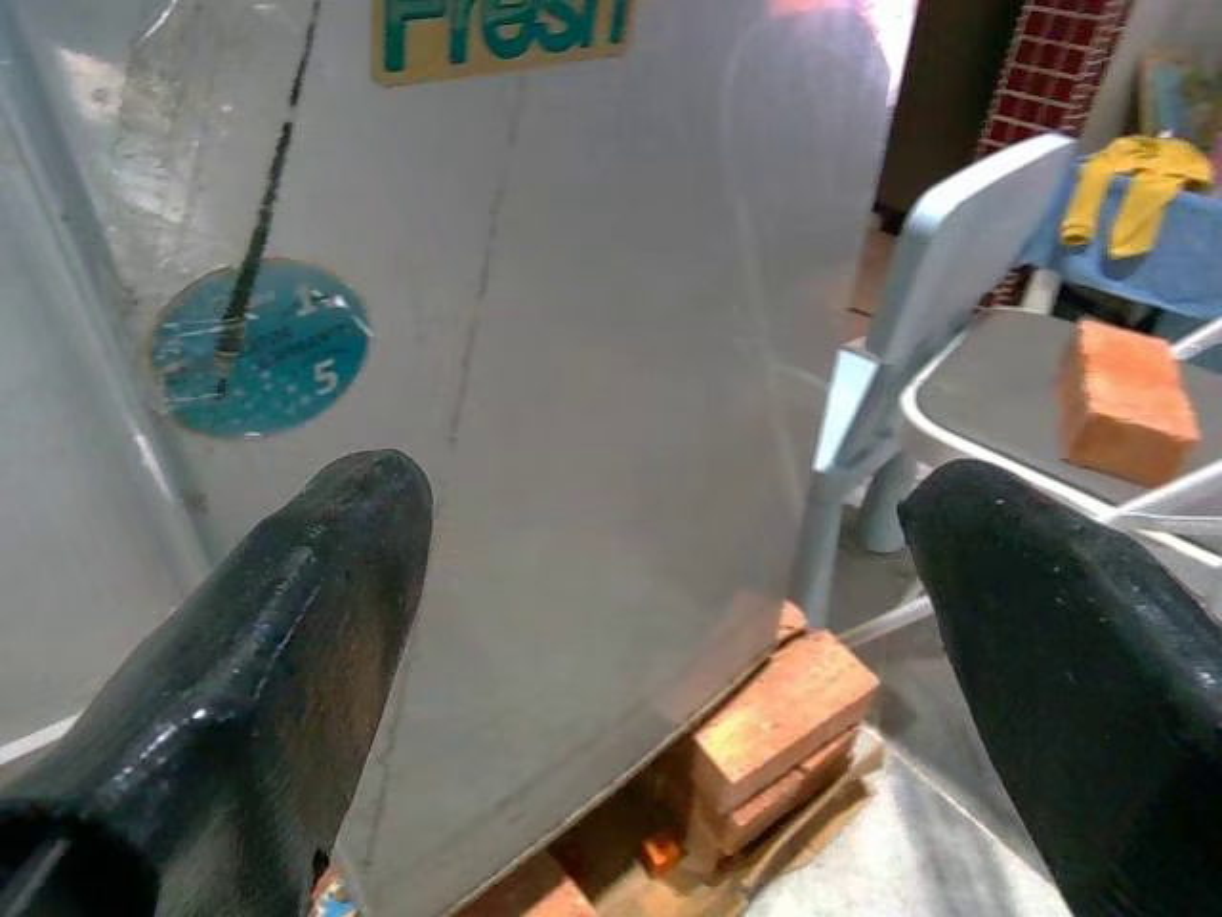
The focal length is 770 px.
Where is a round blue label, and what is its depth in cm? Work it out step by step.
Location: (252, 350)
Edge pixels: (156, 374), (368, 321)
Size in pixels = sqrt((368 - 156)^2 + (374 - 321)^2) = 219 px
Physical size ≈ 7.1 cm
Distance = focal length * physical size / size in pixels = 770 * 7.1 / 219 = 25.0 cm
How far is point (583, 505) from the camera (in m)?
0.435
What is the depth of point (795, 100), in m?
0.398
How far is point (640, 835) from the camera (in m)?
0.825
